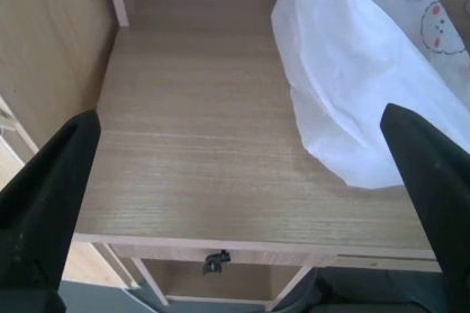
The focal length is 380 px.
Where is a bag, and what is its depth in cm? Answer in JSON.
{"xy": [373, 73], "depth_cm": 36.7}
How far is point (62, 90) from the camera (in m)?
0.44
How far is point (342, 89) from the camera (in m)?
0.39
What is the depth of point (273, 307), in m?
0.93
